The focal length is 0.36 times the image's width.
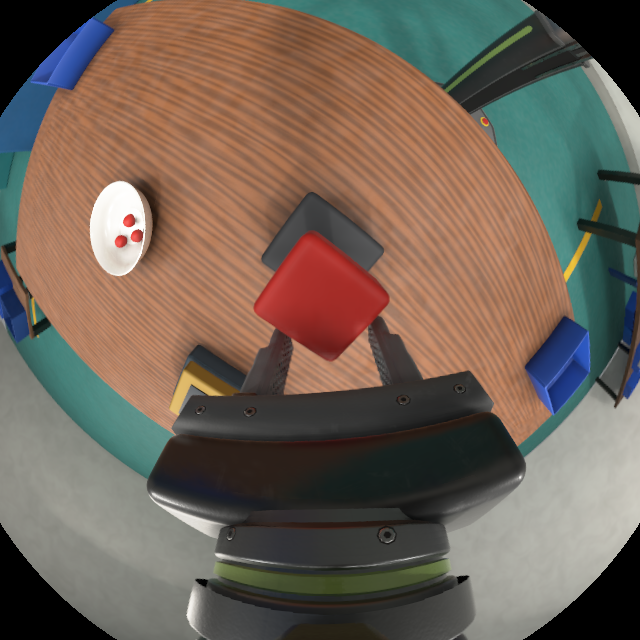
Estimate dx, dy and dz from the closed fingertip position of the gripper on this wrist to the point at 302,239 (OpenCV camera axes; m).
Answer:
(-0.015, -0.047, -0.063)

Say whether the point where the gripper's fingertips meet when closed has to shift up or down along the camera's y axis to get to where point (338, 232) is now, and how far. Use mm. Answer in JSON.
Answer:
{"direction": "up", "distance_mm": 112}

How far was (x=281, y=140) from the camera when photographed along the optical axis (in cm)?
26.3

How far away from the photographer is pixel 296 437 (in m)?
0.059

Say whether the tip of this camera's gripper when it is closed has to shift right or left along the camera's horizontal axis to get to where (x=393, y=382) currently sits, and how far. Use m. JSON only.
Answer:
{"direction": "right", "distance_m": 0.025}

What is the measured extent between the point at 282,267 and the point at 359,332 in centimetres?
5.2

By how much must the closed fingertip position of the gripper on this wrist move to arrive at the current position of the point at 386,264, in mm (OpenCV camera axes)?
(98, -97, 180)

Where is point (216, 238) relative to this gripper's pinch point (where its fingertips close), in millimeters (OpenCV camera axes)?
(-174, -141, 164)

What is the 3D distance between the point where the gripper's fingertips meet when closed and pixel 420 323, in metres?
0.284

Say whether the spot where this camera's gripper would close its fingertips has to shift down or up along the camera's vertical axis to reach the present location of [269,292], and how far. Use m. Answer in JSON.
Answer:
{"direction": "up", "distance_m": 0.023}

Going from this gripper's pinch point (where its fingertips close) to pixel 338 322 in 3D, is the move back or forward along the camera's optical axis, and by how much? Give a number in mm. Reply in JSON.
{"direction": "back", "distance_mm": 47}

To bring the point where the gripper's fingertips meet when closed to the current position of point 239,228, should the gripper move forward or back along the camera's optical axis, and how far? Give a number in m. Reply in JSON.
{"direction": "forward", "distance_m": 0.158}

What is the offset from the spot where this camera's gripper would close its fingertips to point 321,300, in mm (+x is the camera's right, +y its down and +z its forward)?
(-6, -19, -52)

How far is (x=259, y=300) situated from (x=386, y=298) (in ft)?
0.211

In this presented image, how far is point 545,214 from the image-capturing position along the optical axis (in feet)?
2.913

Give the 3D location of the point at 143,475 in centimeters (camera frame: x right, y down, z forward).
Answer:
(-333.1, 293.4, 266.7)

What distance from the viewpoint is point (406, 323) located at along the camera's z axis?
387mm

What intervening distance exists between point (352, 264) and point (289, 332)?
4.8cm

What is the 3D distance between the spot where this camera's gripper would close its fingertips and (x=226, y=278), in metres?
0.265

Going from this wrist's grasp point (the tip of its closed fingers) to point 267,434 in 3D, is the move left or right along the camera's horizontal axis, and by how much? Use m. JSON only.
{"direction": "left", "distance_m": 0.022}
